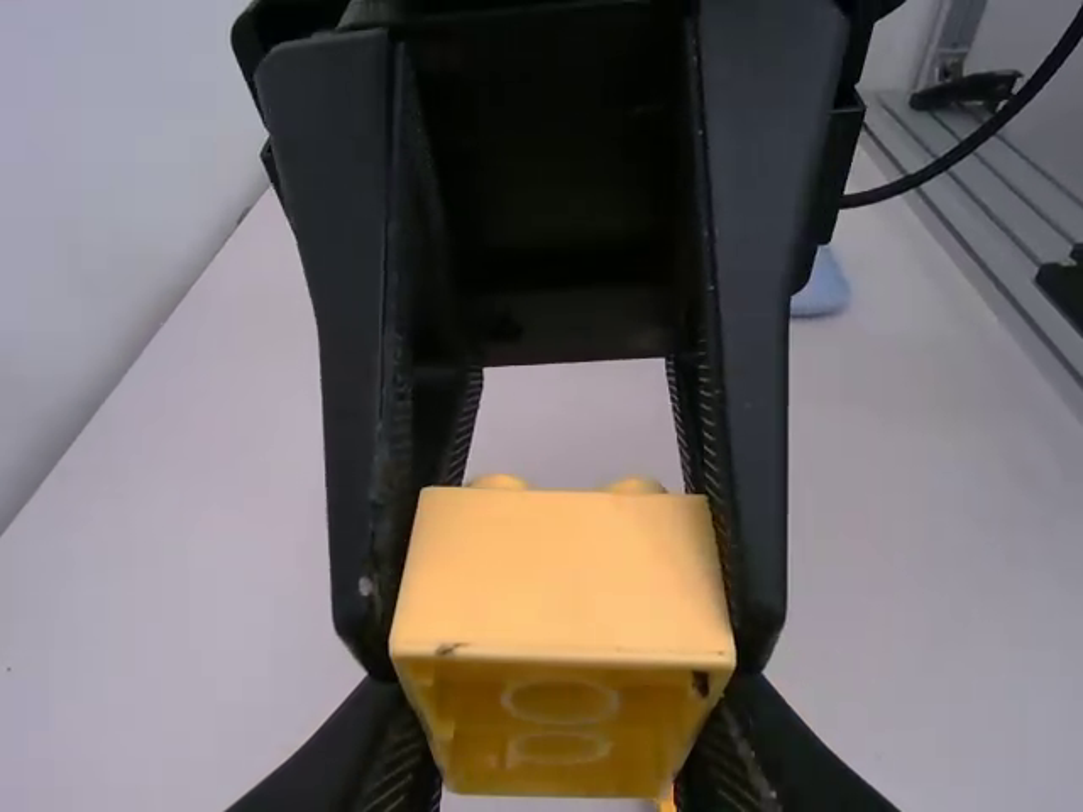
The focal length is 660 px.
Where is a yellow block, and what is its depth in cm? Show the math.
Pixel: (564, 576)
Opposite edges: (391, 633), (733, 643)
Apparent size = sqrt((733 - 391)**2 + (643 - 633)**2) = 342 px
True size ~ 3.2 cm
Depth = focal length * true size / apparent size = 660 * 3.2 / 342 = 6.2 cm
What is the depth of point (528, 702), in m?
0.065
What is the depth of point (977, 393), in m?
0.446
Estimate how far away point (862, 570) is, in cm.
35.1
